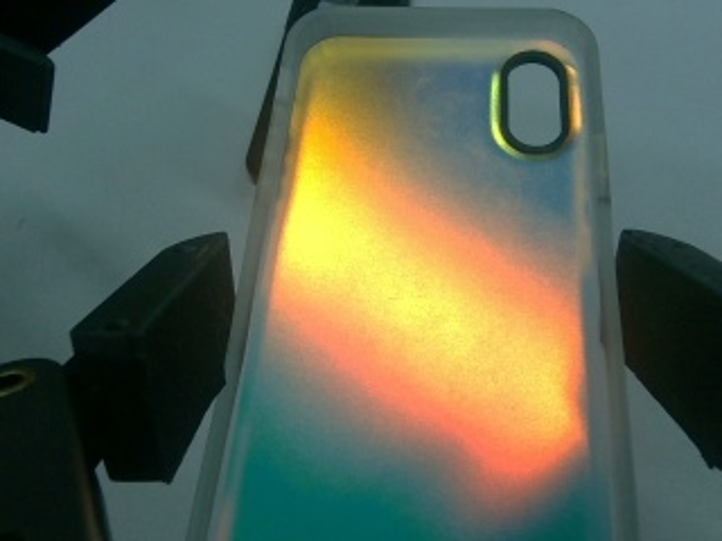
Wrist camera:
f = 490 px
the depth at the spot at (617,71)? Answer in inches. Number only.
8.9
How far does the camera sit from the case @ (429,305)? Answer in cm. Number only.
8.5
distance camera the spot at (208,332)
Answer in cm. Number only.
8.3
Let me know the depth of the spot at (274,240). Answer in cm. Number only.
9.2
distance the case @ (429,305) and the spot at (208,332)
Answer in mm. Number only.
38
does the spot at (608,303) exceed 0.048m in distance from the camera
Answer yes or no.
yes
